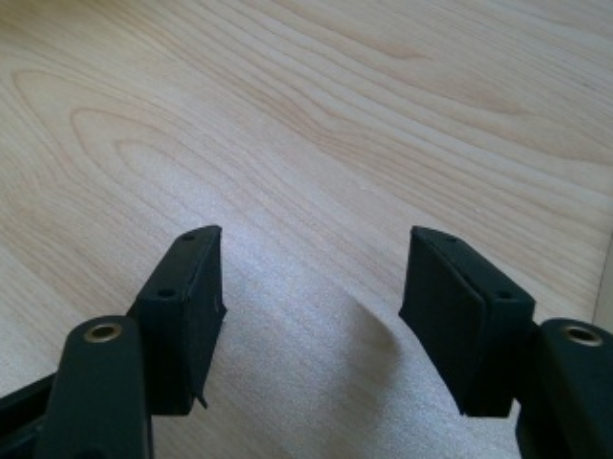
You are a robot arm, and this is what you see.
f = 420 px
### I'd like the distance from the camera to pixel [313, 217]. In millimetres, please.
Around 132 mm.

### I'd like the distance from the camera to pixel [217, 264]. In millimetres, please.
Around 89 mm.

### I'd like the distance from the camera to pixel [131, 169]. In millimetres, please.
Around 129 mm.

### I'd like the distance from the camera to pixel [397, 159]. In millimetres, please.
Around 153 mm.

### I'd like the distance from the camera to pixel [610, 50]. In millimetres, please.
Around 230 mm.

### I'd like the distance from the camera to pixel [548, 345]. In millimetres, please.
Around 64 mm.

